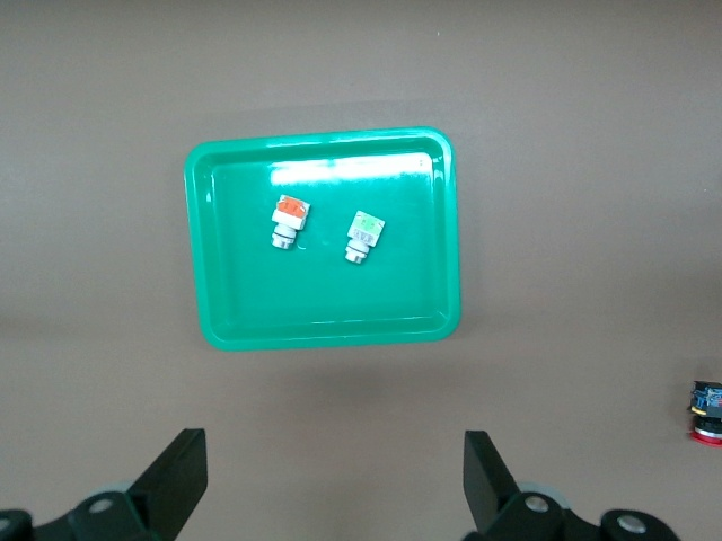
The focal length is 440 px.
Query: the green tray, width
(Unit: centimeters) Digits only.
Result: 33.0
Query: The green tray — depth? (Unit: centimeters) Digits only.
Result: 58.1
